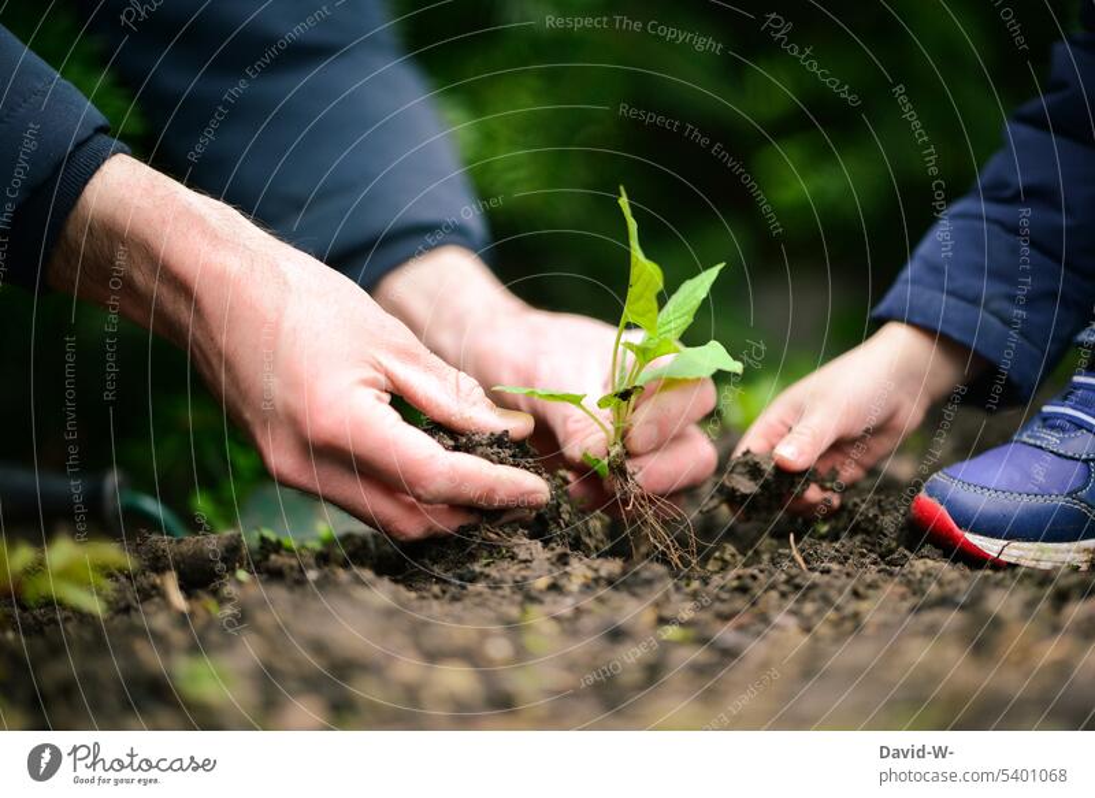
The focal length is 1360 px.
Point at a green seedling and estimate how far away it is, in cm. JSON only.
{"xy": [645, 364], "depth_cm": 46.0}
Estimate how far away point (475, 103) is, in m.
0.662
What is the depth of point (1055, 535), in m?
0.473
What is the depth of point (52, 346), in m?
0.604
